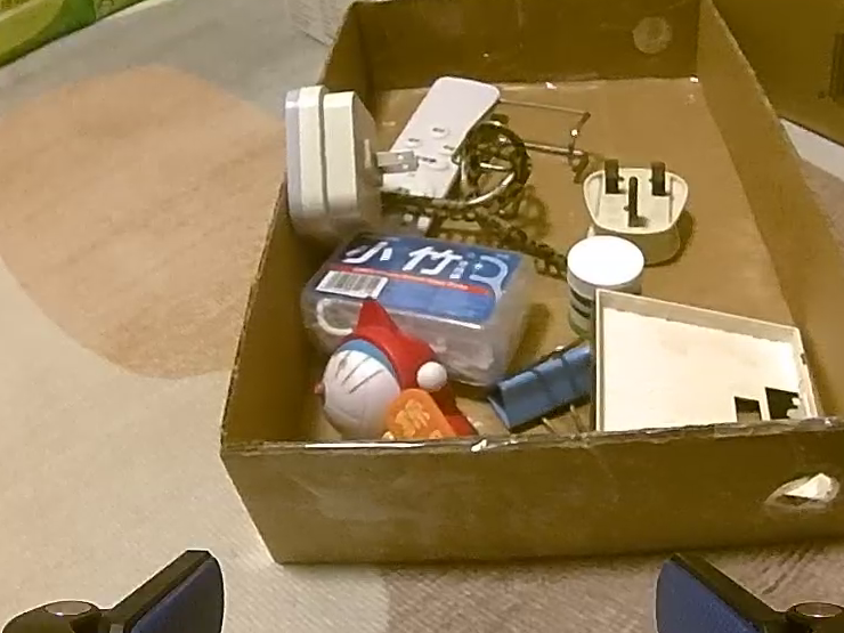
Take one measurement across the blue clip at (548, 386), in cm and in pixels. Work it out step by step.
True size ≈ 4.2 cm
Opposite edges: (493, 410), (593, 367)
Apparent size = √((593 - 493)² + (410 - 367)²) = 109 px
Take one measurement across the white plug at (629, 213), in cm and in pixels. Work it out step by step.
True size ≈ 4.7 cm
Opposite edges: (587, 211), (690, 216)
Apparent size = √((690 - 587)² + (216 - 211)²) = 103 px
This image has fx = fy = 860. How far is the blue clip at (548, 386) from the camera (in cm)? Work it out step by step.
Depth = focal length × true size / apparent size = 860 × 4.2 / 109 = 33.1 cm
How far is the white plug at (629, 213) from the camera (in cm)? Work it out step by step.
Depth = focal length × true size / apparent size = 860 × 4.7 / 103 = 39.2 cm
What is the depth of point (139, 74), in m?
0.586
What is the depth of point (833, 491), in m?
0.249
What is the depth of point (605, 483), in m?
0.247
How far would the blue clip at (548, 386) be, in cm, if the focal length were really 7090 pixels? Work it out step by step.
Depth = focal length × true size / apparent size = 7090 × 4.2 / 109 = 273.2 cm
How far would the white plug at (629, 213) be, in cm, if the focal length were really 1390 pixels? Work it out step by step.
Depth = focal length × true size / apparent size = 1390 × 4.7 / 103 = 63.4 cm
